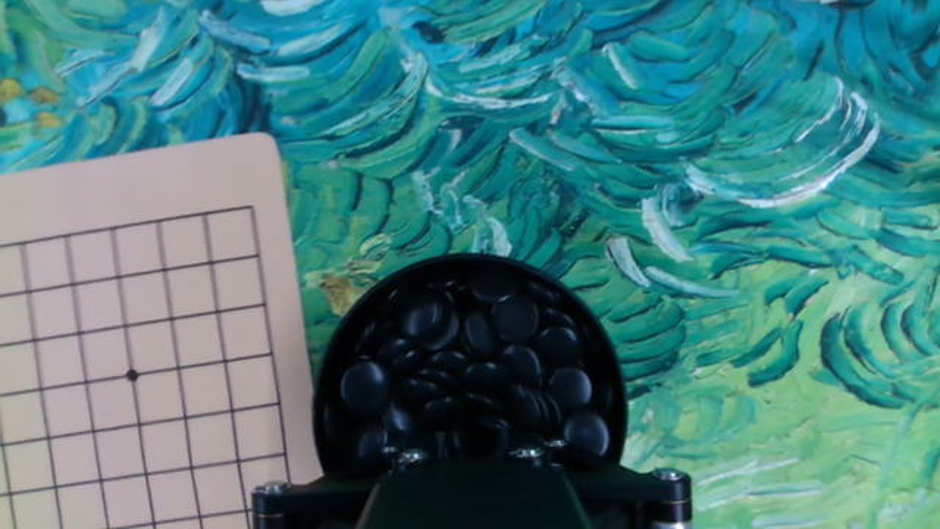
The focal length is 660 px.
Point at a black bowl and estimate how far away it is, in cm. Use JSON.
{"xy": [467, 365], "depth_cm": 28.6}
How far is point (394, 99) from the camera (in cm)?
32.2
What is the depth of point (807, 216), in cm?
31.7
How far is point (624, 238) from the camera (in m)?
0.319
